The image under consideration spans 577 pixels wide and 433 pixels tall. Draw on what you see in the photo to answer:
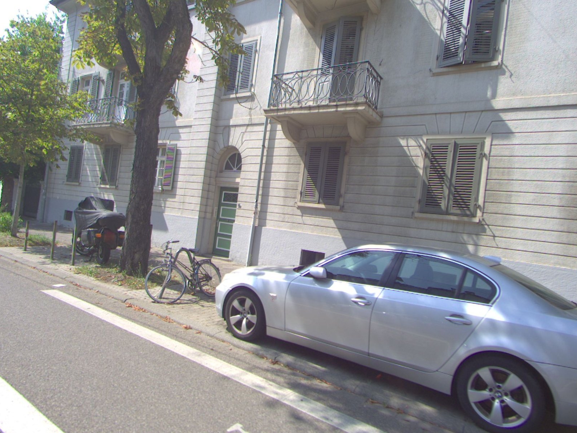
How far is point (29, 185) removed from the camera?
22.2 m

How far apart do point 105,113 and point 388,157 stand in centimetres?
1301

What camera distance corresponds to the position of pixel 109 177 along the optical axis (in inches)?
604

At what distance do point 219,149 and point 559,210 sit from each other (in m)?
9.58

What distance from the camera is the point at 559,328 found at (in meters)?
2.92

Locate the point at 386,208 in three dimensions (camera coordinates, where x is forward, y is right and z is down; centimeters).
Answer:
(895, 247, -21)

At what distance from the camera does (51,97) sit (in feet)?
33.3

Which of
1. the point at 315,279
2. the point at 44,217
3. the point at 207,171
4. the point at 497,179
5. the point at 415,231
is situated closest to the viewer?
the point at 315,279

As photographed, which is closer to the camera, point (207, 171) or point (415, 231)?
point (415, 231)

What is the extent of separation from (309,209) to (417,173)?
3.04 m

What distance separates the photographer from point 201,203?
12216 mm

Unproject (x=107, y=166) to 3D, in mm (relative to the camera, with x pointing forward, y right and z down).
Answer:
(15660, -7945, -2128)

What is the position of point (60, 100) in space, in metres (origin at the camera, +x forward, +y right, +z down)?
(10.76, -6.85, -3.34)

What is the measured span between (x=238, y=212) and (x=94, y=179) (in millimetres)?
8498

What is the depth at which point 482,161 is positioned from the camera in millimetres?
7863

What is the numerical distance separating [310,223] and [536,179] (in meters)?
5.33

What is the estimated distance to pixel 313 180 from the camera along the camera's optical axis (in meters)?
10.1

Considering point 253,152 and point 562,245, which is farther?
point 253,152

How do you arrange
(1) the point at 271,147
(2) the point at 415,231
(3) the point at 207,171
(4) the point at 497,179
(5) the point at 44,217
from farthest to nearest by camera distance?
(5) the point at 44,217
(3) the point at 207,171
(1) the point at 271,147
(2) the point at 415,231
(4) the point at 497,179

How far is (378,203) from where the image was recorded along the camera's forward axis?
29.8 feet

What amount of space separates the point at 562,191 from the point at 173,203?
11.3 m

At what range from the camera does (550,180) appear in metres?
7.19

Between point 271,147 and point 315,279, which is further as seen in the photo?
point 271,147
